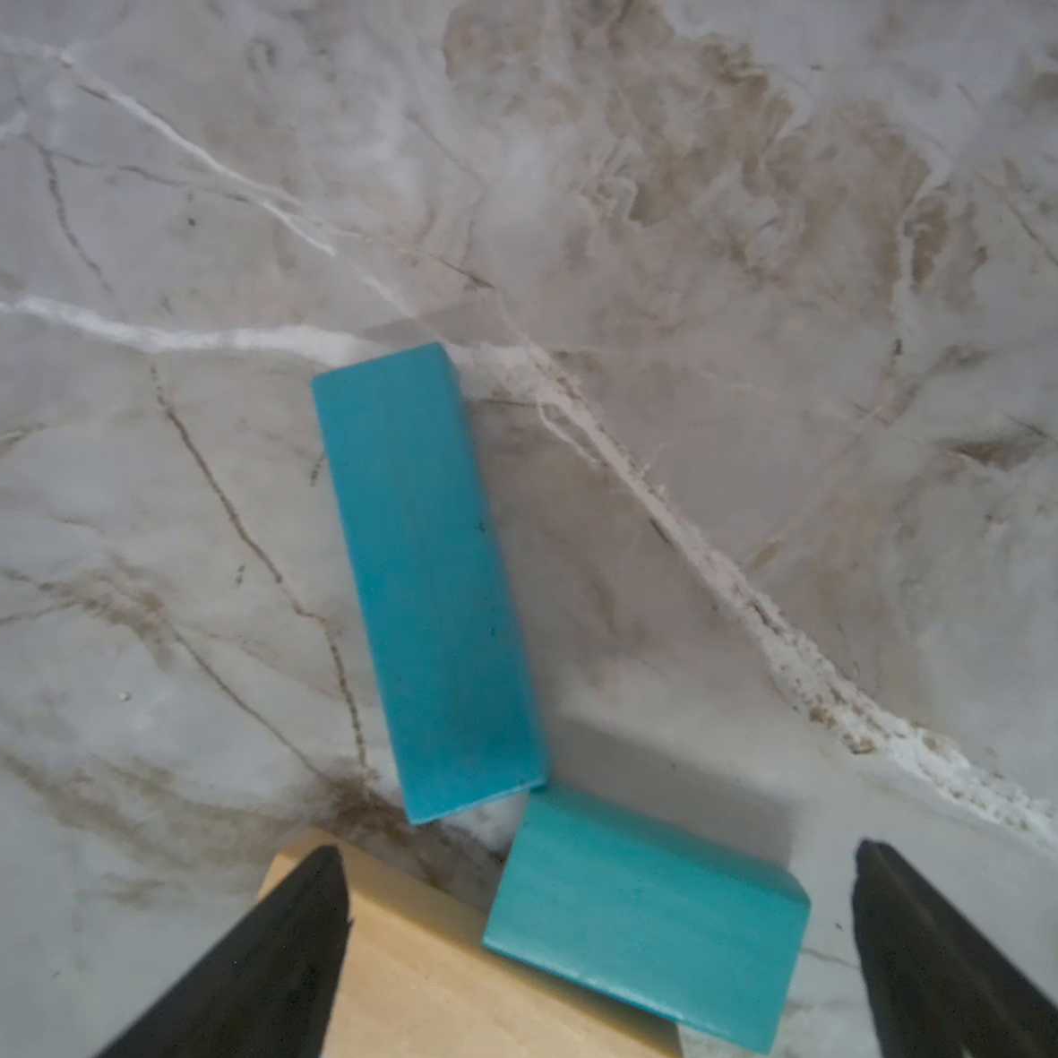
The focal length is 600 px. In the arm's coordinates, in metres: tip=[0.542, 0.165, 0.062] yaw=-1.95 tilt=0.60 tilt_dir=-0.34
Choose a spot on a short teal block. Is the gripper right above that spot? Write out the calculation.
Short teal block: at (647, 930)
Spot straight below the gripper: (610, 823)
Offset right in the picture: about 0.008 m
Offset up in the picture: about -0.020 m
Picture right, in the arm's axes = (cos(yaw), sin(yaw)) = (cos(-1.95), sin(-1.95)) = (-0.370, -0.929)
Picture up, in the arm's axes = (-sin(yaw), cos(yaw)) = (0.929, -0.370)
Move = offset right * picture right + offset up * picture up = 0.008 * (-0.370, -0.929) + (-0.020) * (0.929, -0.370) = (-0.022, 0.000) m
New position = tip + move = (0.542, 0.165) + (-0.022, 0.000) = (0.520, 0.165) m
Distance to move = sqrt((-0.022)^2 + 0.000^2) = 0.022 m
Lined up (within 0.02 m)? 0.022 >= 0.02, so no
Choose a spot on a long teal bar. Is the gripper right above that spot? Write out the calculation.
Long teal bar: at (425, 588)
Spot straight below the gripper: (610, 823)
Offset right in the picture: about -0.039 m
Offset up in the picture: about 0.043 m
Picture right, in the arm's axes = (cos(yaw), sin(yaw)) = (cos(-1.95), sin(-1.95)) = (-0.370, -0.929)
Picture up, in the arm's axes = (-sin(yaw), cos(yaw)) = (0.929, -0.370)
Move = offset right * picture right + offset up * picture up = -0.039 * (-0.370, -0.929) + 0.043 * (0.929, -0.370) = (0.054, 0.020) m
New position = tip + move = (0.542, 0.165) + (0.054, 0.020) = (0.596, 0.185) m
Distance to move = sqrt(0.054^2 + 0.020^2) = 0.058 m
Lined up (within 0.02 m)? 0.058 >= 0.02, so no
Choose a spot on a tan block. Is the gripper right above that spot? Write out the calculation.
Tan block: at (425, 979)
Spot straight below the gripper: (610, 823)
Offset right in the picture: about -0.035 m
Offset up in the picture: about -0.028 m
Picture right, in the arm's axes = (cos(yaw), sin(yaw)) = (cos(-1.95), sin(-1.95)) = (-0.370, -0.929)
Picture up, in the arm's axes = (-sin(yaw), cos(yaw)) = (0.929, -0.370)
Move = offset right * picture right + offset up * picture up = -0.035 * (-0.370, -0.929) + (-0.028) * (0.929, -0.370) = (-0.013, 0.043) m
New position = tip + move = (0.542, 0.165) + (-0.013, 0.043) = (0.529, 0.208) m
Distance to move = sqrt((-0.013)^2 + 0.043^2) = 0.045 m
Lined up (within 0.02 m)? 0.045 >= 0.02, so no
